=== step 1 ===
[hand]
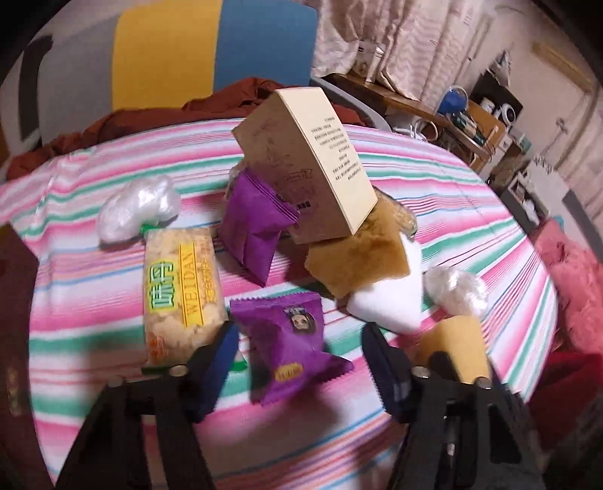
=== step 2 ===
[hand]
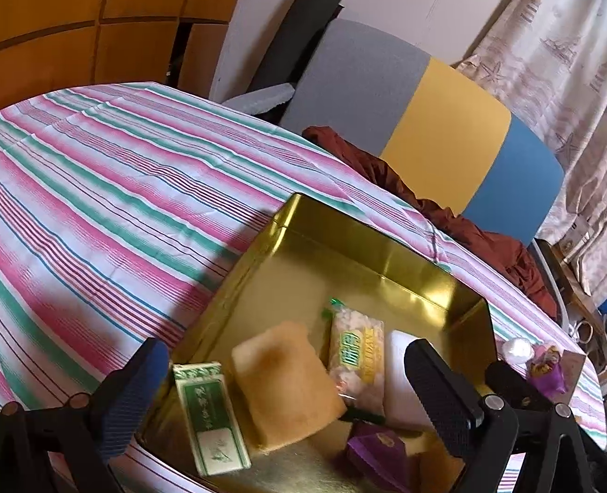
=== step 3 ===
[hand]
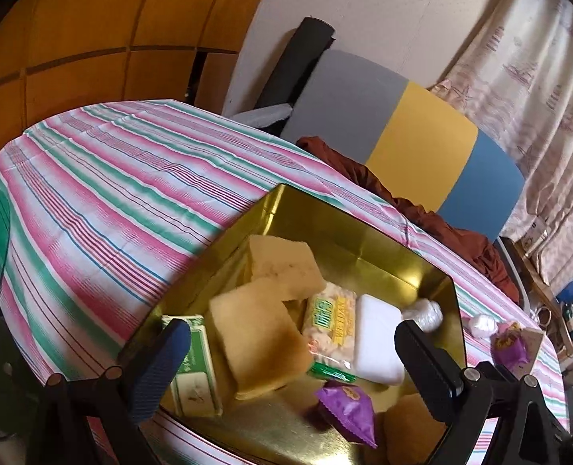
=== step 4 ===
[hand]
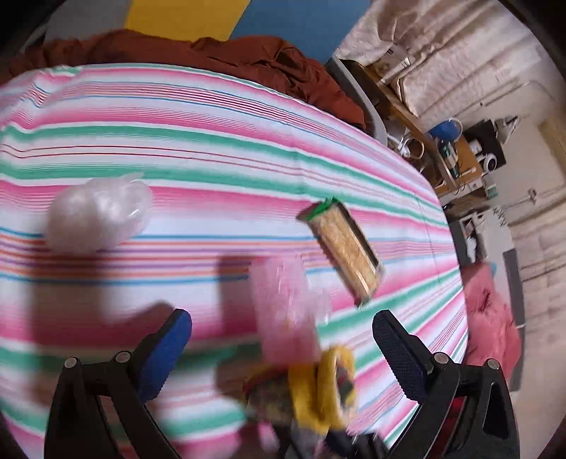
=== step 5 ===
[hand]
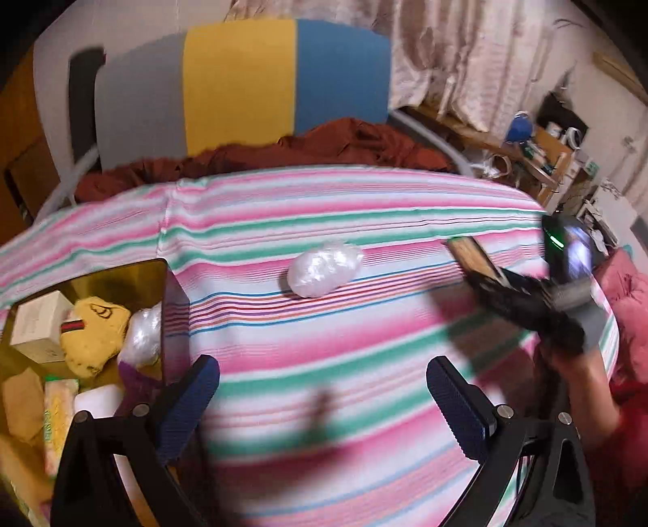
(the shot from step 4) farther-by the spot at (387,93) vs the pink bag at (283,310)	56.4 cm.
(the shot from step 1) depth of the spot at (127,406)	5.1 cm.
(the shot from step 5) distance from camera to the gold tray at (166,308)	14.5 cm.
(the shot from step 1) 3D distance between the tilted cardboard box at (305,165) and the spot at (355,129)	34.6 cm.
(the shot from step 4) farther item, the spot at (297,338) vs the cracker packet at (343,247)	The cracker packet at (343,247).
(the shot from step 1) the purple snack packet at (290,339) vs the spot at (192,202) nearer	The purple snack packet at (290,339).
